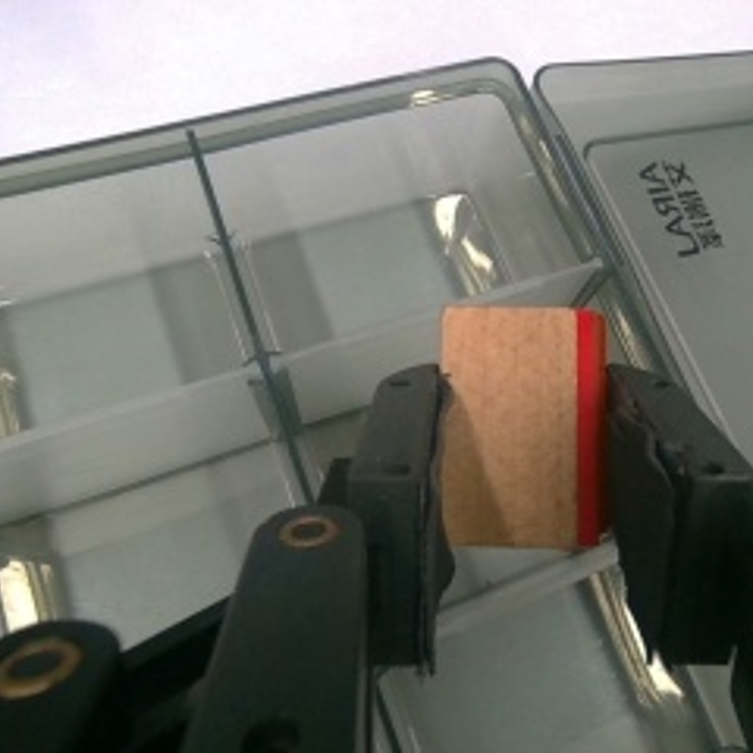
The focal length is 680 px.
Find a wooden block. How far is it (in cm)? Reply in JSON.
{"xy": [522, 425], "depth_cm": 8.6}
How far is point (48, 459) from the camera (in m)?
0.110
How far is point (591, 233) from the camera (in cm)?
13.3
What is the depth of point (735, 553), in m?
0.070
